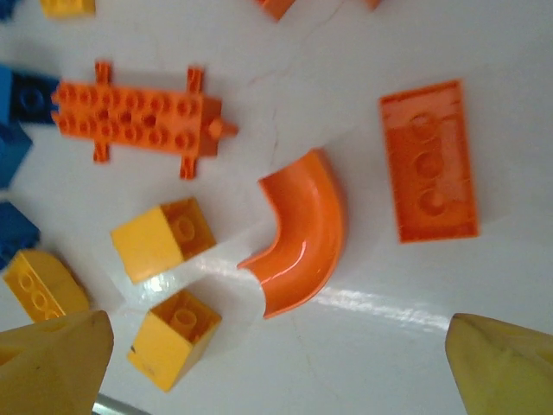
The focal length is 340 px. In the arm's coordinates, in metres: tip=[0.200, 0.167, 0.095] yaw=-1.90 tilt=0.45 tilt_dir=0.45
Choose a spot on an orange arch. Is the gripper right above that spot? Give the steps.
Orange arch: at (302, 234)
Spot straight below the gripper: (326, 260)
Offset right in the picture: about -0.012 m
Offset up in the picture: about 0.011 m
Picture right, in the arm's axes = (cos(yaw), sin(yaw)) = (cos(-1.90), sin(-1.90)) = (-0.323, -0.946)
Picture up, in the arm's axes = (-sin(yaw), cos(yaw)) = (0.946, -0.323)
Move = offset right * picture right + offset up * picture up = -0.012 * (-0.323, -0.946) + 0.011 * (0.946, -0.323) = (0.014, 0.008) m
Target = tip + move = (0.200, 0.167) + (0.014, 0.008) = (0.214, 0.175) m
Distance to move = sqrt(0.014^2 + 0.008^2) = 0.016 m
Lined up (within 0.02 m)? 0.016 < 0.02, so yes
